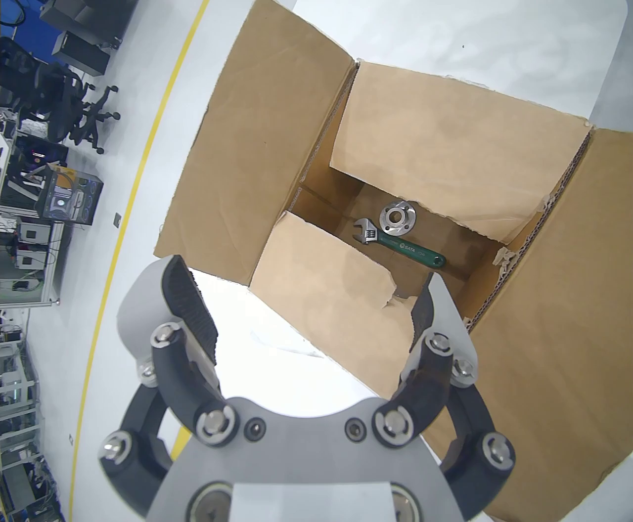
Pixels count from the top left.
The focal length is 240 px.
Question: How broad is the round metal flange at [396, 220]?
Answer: 0.057 metres.

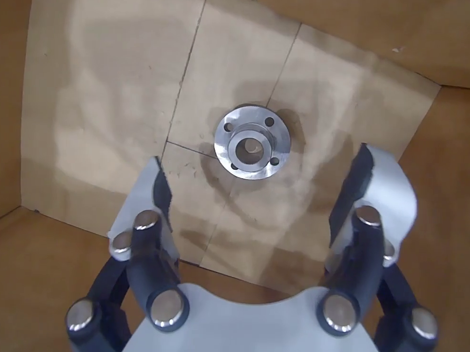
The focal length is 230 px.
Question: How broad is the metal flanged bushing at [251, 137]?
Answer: 0.055 metres.

